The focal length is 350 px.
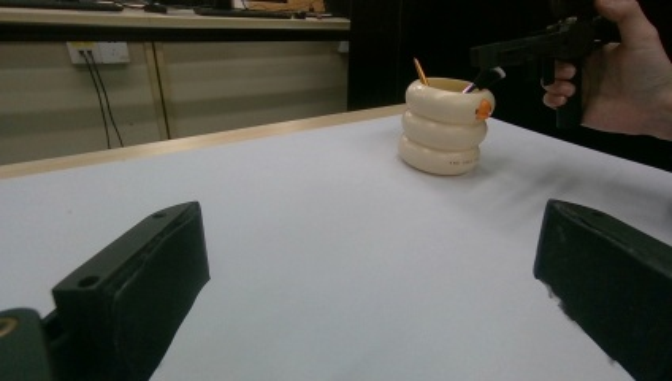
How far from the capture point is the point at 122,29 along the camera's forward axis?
89.4 cm

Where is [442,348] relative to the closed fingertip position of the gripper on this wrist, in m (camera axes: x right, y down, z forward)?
(0.054, 0.087, 0.091)

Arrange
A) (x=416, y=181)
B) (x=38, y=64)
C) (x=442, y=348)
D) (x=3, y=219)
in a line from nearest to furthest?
(x=442, y=348) → (x=3, y=219) → (x=416, y=181) → (x=38, y=64)

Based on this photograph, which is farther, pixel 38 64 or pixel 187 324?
pixel 38 64

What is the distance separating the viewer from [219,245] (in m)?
0.272

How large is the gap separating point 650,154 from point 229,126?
1491 mm

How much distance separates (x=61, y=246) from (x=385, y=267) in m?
0.246

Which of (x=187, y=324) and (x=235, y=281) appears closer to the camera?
(x=187, y=324)

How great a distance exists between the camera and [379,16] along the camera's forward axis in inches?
54.60

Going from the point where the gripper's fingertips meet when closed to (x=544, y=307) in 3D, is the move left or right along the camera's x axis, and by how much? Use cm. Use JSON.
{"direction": "right", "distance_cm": 13.6}

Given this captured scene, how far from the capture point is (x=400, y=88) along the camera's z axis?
5.179ft

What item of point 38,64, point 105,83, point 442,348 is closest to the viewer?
point 442,348

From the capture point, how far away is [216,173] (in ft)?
1.238

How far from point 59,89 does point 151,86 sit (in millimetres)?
286

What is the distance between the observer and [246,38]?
3.663ft

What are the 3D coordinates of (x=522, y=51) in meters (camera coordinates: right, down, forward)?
(0.178, -0.133, 0.326)

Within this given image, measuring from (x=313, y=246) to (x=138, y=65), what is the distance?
4.329 ft

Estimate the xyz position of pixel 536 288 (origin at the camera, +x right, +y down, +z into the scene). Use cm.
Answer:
(15.0, 7.3, 25.5)

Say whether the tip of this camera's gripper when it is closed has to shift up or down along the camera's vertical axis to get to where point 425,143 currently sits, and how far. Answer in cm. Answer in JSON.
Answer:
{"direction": "up", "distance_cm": 6.2}

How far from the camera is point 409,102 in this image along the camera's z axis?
1.306ft

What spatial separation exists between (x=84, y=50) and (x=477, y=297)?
1393 millimetres

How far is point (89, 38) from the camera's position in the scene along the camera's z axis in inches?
33.66

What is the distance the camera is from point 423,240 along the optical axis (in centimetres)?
29.7

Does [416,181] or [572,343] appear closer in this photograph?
[572,343]

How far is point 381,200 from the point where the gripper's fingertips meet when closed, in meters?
0.240

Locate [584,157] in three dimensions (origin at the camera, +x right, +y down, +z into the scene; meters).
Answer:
(0.358, -0.047, 0.493)

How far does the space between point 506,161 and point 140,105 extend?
1.337 meters
